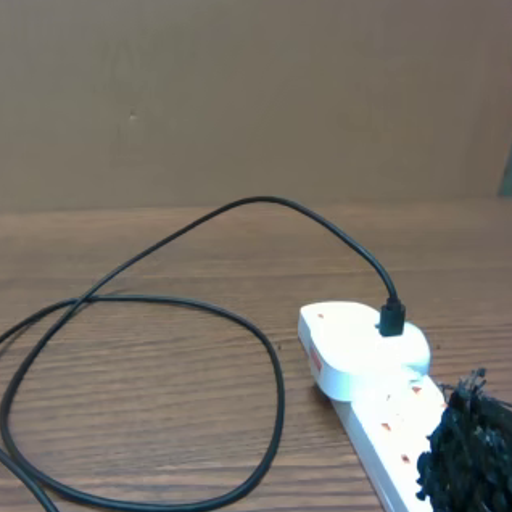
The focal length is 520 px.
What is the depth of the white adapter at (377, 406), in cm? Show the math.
True span ≈ 6.2 cm
Edge pixels: (342, 420), (435, 385)
Span in pixels = √((435 − 342)² + (420 − 385)²) = 99 px
Depth = focal length × true span ÷ span in pixels = 520 × 6.2 ÷ 99 = 32.6 cm
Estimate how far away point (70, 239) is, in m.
0.564
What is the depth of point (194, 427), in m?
0.330
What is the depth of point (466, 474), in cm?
8.7
